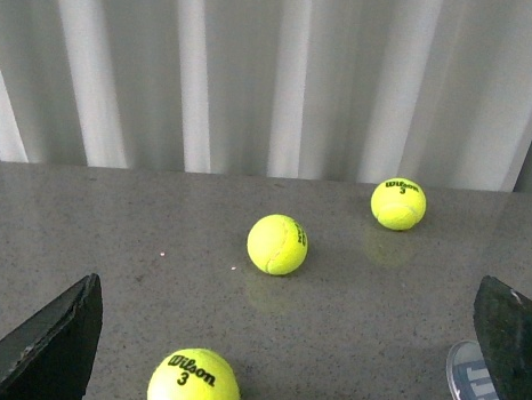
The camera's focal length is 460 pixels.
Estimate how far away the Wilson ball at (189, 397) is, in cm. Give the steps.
True span ≈ 6.9 cm
Opposite edges: (146, 397), (240, 397)
Span in the image = 240 - 146 = 94 px
Distance = focal length · true span / span in the image = 460 · 6.9 / 94 = 33.8 cm
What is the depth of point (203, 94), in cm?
64.6
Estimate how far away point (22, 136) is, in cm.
69.4
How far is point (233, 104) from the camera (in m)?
0.673
